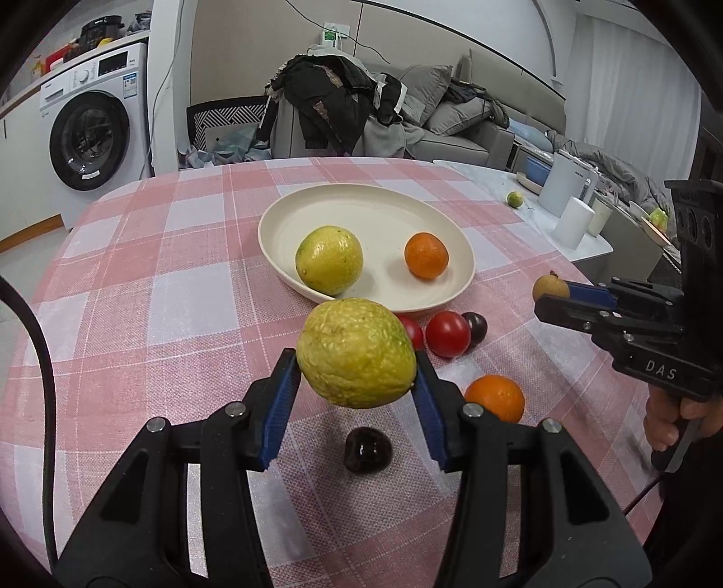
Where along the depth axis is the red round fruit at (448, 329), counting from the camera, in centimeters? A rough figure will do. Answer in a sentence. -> Measured from the camera, the red round fruit at (448, 329) is 17 cm away.
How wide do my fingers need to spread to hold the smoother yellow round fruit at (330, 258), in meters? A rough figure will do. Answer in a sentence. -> The span of the smoother yellow round fruit at (330, 258) from edge to edge is 0.05 m.
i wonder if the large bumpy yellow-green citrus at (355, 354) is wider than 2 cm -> Yes.
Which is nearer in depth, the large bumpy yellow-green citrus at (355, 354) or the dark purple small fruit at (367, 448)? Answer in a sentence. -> Out of the large bumpy yellow-green citrus at (355, 354) and the dark purple small fruit at (367, 448), closest to the camera is the large bumpy yellow-green citrus.
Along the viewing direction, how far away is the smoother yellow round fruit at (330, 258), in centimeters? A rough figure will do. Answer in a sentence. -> The estimated depth of the smoother yellow round fruit at (330, 258) from the camera is 18 cm.
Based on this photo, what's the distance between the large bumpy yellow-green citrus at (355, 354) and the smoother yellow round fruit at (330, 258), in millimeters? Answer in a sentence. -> Measured in 3D, the distance from the large bumpy yellow-green citrus at (355, 354) to the smoother yellow round fruit at (330, 258) is 99 mm.
